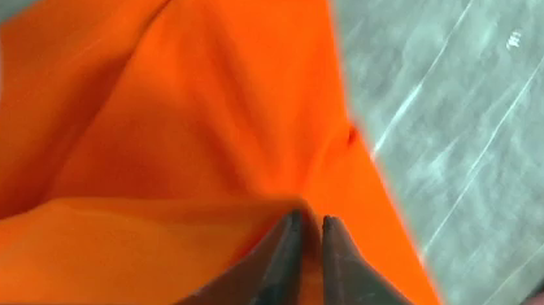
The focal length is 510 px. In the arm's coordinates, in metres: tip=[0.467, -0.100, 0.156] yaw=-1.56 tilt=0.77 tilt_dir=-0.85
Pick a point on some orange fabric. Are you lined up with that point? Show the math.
Orange fabric: pixel (170, 116)
Where the gripper would land, going straight down: (171, 119)
Error right in the image: about -0.001 m
Error up in the image: about 0.001 m
Image right, in the arm's axes = (cos(yaw), sin(yaw)) = (cos(-1.56), sin(-1.56)) = (0.011, -1.000)
Image up, in the arm's axes = (-sin(yaw), cos(yaw)) = (1.000, 0.011)
Move = error right * image right + error up * image up = -0.001 * (0.011, -1.000) + 0.001 * (1.000, 0.011) = (0.001, 0.001) m
Goal = tip + move = (0.467, -0.100) + (0.001, 0.001) = (0.468, -0.099) m
Length of the move = sqrt(0.001^2 + 0.001^2) = 0.001 m
Lined up (within 0.02 m)? 0.001 < 0.02, so yes
